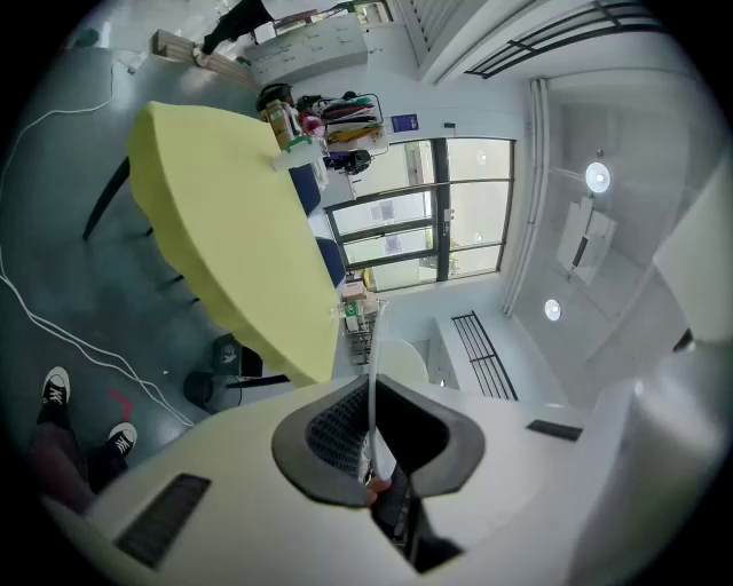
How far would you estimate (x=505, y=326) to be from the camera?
456.5 cm

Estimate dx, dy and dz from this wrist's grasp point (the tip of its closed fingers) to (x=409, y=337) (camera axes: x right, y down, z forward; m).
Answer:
(1.391, 1.522, 5.729)

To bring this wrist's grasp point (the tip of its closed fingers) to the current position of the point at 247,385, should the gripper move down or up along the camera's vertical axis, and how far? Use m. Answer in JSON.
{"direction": "down", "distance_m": 0.494}

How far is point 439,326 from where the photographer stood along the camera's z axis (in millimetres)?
5047

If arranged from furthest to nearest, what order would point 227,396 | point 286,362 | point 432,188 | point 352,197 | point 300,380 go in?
point 432,188
point 352,197
point 227,396
point 300,380
point 286,362

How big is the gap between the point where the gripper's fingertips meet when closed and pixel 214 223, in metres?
0.500

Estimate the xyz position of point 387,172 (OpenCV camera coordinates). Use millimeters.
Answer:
(376, -2438, 3112)

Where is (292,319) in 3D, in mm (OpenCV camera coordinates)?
(-297, 109, 637)

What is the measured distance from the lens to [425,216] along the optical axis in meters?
3.734

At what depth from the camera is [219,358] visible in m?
0.808

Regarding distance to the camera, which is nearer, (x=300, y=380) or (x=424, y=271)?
(x=300, y=380)

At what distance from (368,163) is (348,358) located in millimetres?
4031

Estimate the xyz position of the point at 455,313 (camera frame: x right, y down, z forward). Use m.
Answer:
(2.754, 0.681, 5.206)

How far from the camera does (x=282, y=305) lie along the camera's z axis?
23.13 inches

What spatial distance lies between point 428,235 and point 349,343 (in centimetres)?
327.6

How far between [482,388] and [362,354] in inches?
124.22

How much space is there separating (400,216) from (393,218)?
0.523ft

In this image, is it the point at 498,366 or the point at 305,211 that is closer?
the point at 305,211

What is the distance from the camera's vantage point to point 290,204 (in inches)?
28.88

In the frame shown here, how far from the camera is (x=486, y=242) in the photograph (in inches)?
160.98

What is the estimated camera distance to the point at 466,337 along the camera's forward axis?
183.34 inches

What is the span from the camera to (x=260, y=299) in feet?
1.571

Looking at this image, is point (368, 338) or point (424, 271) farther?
point (424, 271)

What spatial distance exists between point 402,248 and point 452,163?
7.447 ft

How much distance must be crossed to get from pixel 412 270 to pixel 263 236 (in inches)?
172.00

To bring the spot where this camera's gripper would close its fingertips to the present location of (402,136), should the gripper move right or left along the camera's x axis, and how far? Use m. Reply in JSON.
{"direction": "right", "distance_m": 0.594}

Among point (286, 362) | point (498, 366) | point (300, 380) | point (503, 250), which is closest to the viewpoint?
point (286, 362)
